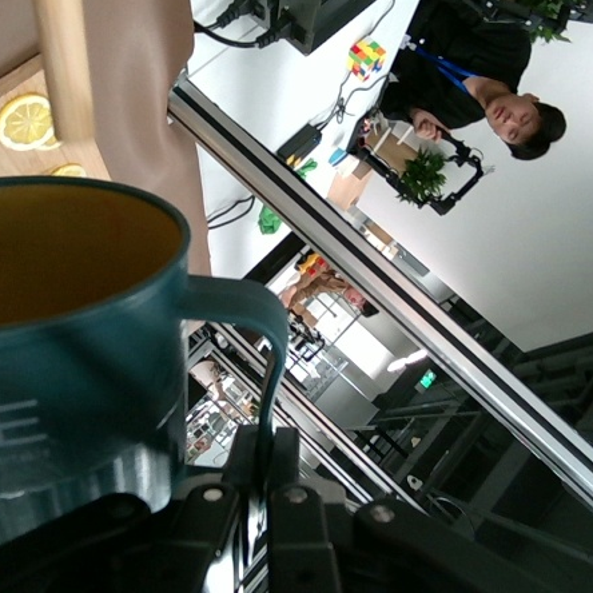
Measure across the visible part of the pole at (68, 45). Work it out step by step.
Real span ≈ 1.3 cm
Edges: (41, 49), (86, 43)
Span in pixels = sqrt((86 - 41)^2 + (49 - 43)^2) = 45 px
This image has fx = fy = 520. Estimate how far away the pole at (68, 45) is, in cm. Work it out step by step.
Distance = focal length * real span / span in pixels = 520 * 1.3 / 45 = 15.0 cm
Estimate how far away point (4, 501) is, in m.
0.106
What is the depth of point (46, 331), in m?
0.093
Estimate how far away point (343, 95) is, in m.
1.254
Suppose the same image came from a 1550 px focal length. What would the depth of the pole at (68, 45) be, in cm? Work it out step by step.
Distance = focal length * real span / span in pixels = 1550 * 1.3 / 45 = 44.8 cm
